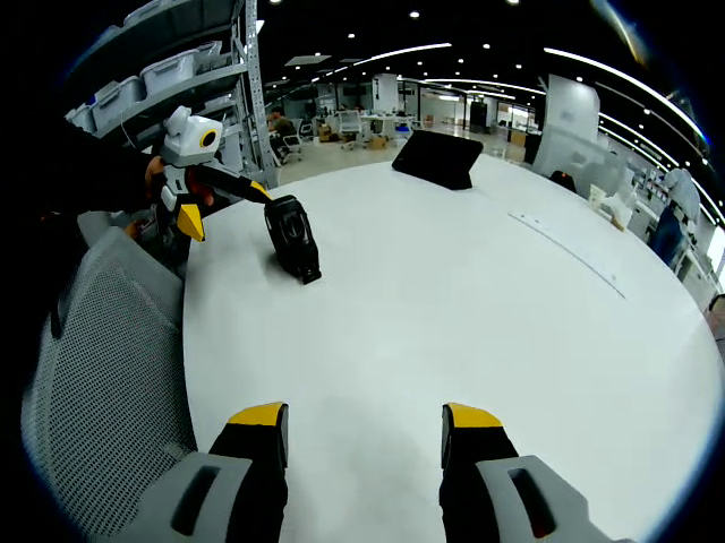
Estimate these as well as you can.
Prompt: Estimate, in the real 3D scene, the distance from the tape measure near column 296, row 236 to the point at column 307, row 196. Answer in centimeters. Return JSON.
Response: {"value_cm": 25.7}

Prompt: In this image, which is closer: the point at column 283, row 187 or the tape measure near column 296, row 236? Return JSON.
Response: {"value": "tape measure near column 296, row 236"}

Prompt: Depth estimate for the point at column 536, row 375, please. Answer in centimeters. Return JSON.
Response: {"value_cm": 16.6}

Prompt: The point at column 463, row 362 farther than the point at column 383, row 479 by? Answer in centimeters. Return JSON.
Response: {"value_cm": 6.3}

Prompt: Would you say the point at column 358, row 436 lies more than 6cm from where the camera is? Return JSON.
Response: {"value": true}

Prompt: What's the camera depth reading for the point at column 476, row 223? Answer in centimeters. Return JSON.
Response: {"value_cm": 35.4}

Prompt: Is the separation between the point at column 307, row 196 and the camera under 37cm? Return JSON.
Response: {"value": false}

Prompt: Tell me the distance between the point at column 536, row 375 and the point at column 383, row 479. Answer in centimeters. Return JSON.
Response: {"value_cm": 15.7}

